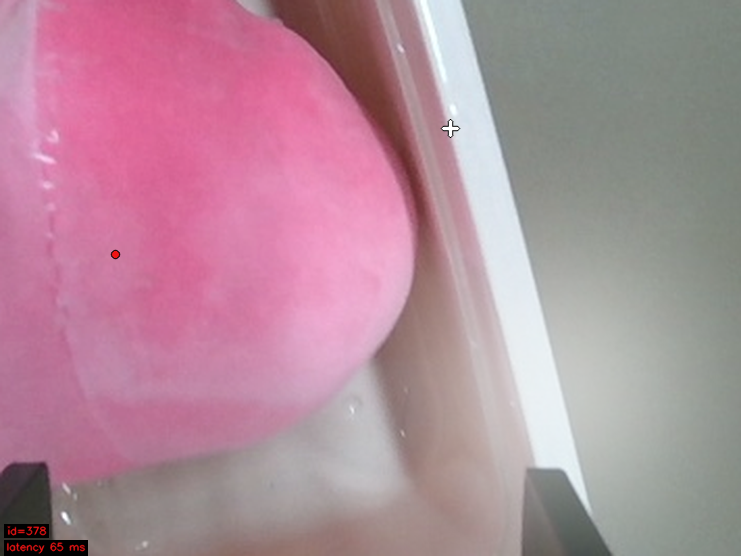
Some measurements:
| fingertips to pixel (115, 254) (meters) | 0.04 to the left, 0.04 up, 0.03 forward |
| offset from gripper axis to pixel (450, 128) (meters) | 0.04 to the right, 0.07 up |
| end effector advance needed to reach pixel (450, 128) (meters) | 0.05 |
